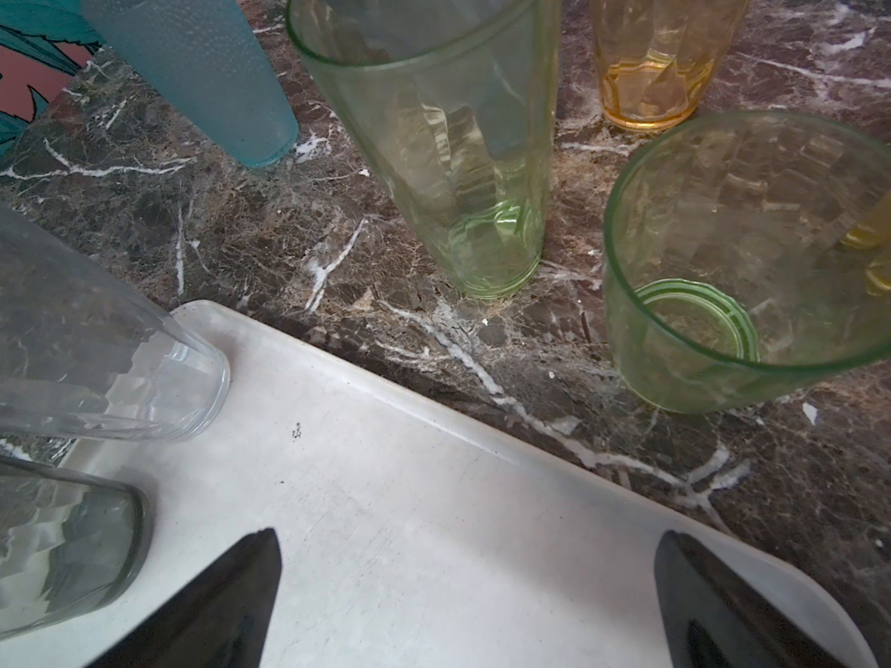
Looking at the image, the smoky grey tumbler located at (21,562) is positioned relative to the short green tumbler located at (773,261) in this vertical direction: down.
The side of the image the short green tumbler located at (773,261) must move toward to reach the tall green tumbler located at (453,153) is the left.
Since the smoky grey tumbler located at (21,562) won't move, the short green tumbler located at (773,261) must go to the left in the image to meet it.
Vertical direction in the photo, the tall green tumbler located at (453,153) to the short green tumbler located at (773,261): down.
